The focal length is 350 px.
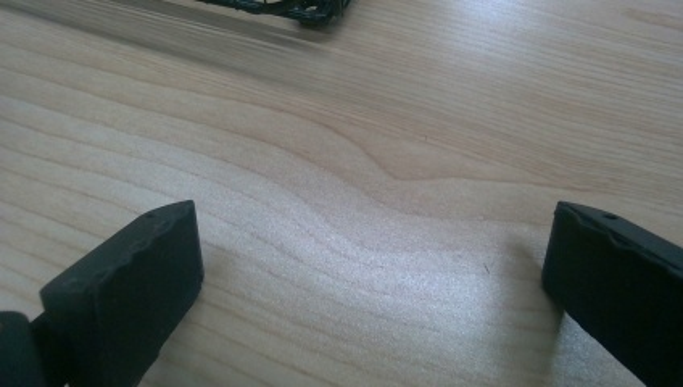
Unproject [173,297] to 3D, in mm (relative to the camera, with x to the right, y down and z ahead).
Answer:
(-35, 22, 72)

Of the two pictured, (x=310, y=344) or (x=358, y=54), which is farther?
(x=358, y=54)

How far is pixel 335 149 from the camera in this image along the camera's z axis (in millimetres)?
115

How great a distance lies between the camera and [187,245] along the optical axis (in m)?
0.077

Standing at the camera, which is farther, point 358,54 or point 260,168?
point 358,54

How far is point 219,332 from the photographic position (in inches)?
3.55

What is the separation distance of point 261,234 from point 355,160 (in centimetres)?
3.7

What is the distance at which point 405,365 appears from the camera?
0.284 feet

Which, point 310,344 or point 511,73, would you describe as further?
point 511,73

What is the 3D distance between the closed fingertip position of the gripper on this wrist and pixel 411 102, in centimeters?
4.3

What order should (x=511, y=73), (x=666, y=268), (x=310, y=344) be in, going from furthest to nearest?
(x=511, y=73)
(x=310, y=344)
(x=666, y=268)

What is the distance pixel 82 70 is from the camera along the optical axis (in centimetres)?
13.2

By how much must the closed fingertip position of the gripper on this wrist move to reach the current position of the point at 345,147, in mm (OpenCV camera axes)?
(-7, -21, 3)

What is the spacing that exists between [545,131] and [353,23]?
8.4 cm

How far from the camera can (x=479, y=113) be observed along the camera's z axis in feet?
0.399

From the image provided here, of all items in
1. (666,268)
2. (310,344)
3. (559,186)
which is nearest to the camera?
(666,268)

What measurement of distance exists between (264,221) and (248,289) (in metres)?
0.020

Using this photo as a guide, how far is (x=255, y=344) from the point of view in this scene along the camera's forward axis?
0.292ft

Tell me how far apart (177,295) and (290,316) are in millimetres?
30

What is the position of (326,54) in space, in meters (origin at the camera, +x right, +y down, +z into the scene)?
(-0.006, -0.053, 0.135)

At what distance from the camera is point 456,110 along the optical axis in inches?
4.81

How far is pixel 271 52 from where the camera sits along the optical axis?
0.135 meters

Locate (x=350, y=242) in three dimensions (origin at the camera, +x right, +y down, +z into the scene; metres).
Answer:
(0.003, 0.014, 0.101)

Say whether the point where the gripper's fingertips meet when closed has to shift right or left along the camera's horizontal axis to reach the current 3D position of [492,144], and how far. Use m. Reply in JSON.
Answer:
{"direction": "right", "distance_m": 0.041}

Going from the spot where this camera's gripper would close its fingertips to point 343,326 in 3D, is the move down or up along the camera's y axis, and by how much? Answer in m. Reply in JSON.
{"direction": "down", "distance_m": 0.028}

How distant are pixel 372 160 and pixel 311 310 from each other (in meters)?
0.050

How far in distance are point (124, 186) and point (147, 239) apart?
5.5 cm
